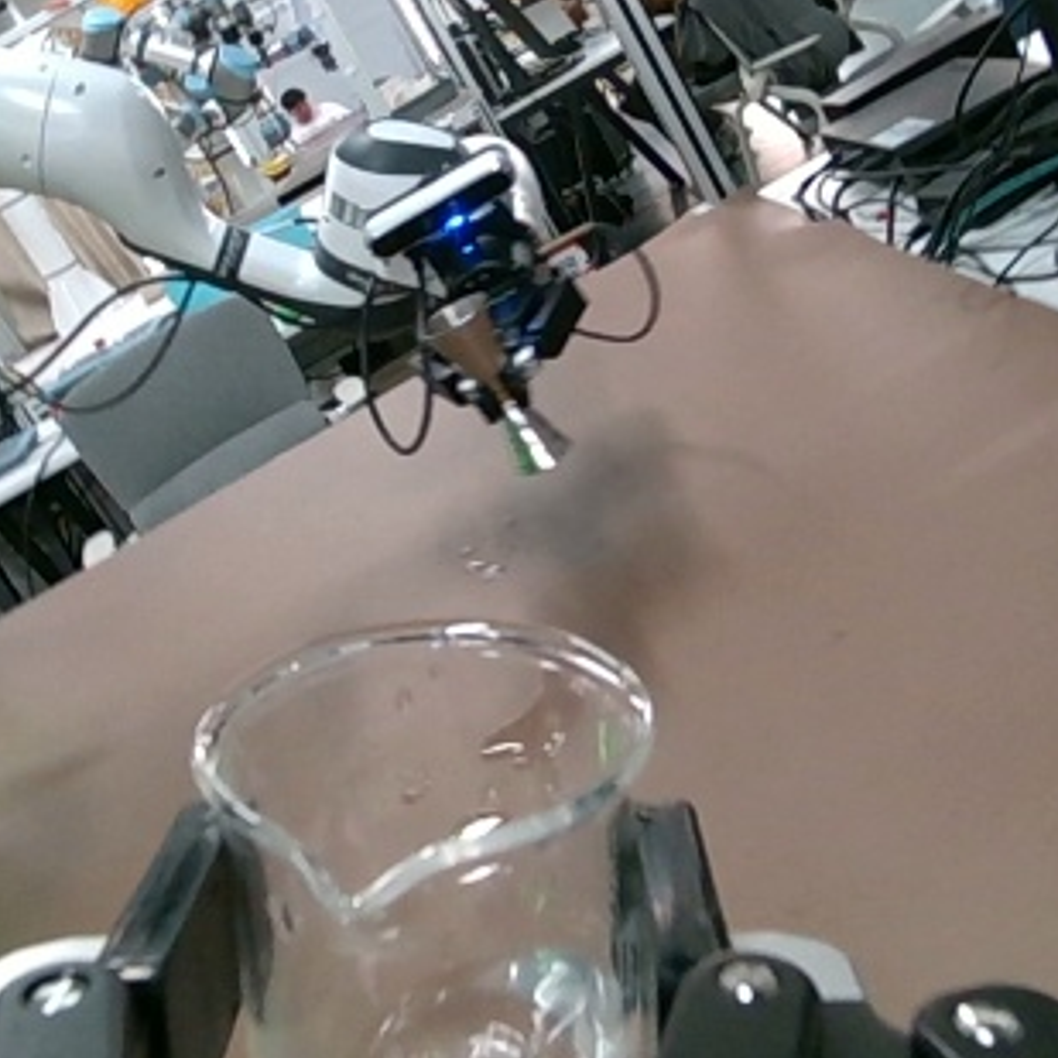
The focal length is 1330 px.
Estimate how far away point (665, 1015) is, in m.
0.120
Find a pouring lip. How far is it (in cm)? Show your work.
Pixel: (546, 645)
Edge pixels: (235, 823), (619, 659)
Size in the image = √((619 - 235)² + (823 - 659)²) = 418 px
Real size ≈ 5.1 cm
Depth = focal length · real size / size in the image = 1330 · 5.1 / 418 = 16.2 cm
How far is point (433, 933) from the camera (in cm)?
14.1
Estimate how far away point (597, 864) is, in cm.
14.5
